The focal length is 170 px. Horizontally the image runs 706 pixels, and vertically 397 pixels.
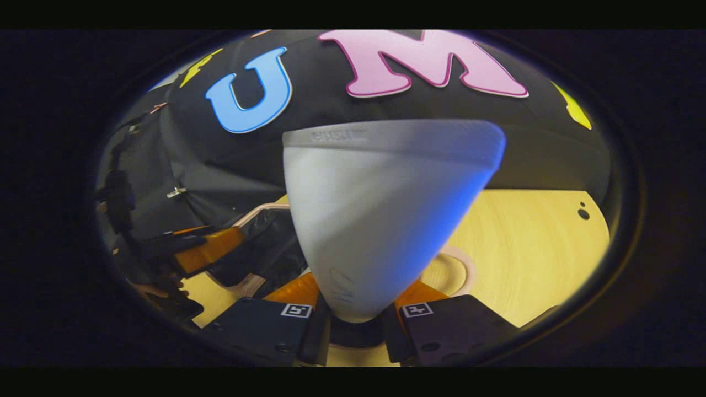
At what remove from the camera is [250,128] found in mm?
357

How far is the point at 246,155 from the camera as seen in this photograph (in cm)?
46.6

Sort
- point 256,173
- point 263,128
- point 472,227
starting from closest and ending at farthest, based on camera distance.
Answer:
point 472,227 < point 263,128 < point 256,173

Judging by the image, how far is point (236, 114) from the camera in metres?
0.297

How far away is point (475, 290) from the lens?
6.54 inches

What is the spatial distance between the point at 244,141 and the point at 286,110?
0.776 ft

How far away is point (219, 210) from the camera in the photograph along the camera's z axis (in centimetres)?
58.0

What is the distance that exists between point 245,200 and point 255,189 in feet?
0.298

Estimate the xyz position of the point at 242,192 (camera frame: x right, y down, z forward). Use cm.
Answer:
(-46.6, -9.1, 57.6)

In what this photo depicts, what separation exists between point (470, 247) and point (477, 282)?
0.080m

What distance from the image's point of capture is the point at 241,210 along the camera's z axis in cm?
65.3

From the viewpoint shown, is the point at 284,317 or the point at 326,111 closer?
the point at 284,317

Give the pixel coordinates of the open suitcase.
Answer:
[265,231]

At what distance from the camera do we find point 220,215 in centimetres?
60.8

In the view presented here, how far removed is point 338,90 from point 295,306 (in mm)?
386

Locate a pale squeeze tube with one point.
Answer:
(380, 215)

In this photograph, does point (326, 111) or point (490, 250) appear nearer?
point (490, 250)

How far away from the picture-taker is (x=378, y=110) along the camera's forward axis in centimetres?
27.0

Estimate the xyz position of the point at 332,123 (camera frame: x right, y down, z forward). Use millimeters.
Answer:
(-47, -226, 322)
